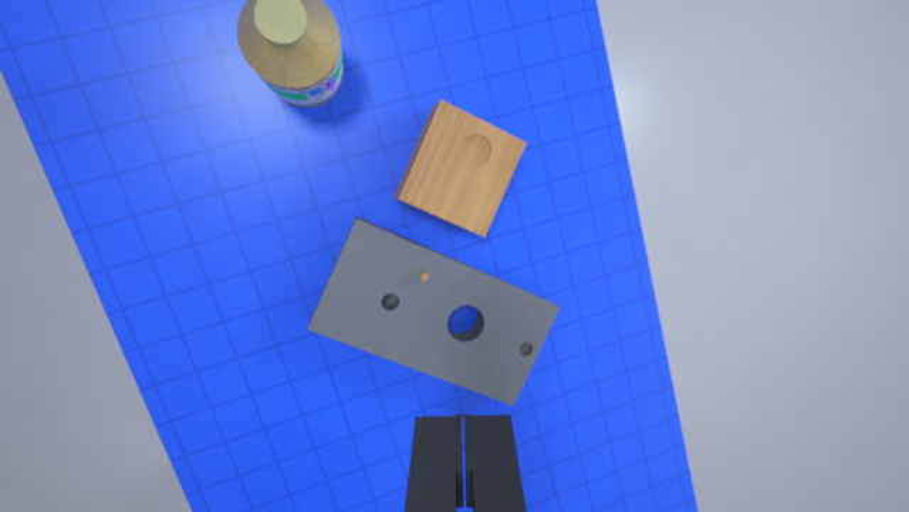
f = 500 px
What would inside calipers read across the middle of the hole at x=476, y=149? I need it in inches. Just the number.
1.0
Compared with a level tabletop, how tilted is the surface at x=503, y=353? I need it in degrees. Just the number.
0
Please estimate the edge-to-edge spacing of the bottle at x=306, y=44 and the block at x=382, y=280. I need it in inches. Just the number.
3.9
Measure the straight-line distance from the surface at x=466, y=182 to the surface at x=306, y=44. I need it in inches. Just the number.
6.4
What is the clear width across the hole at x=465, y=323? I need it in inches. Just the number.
1.4
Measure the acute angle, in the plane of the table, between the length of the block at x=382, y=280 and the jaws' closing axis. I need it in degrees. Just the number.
26
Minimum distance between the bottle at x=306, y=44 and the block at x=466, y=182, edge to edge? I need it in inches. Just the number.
3.2
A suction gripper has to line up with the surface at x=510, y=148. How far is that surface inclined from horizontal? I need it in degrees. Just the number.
0
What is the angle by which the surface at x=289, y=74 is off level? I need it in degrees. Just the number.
53
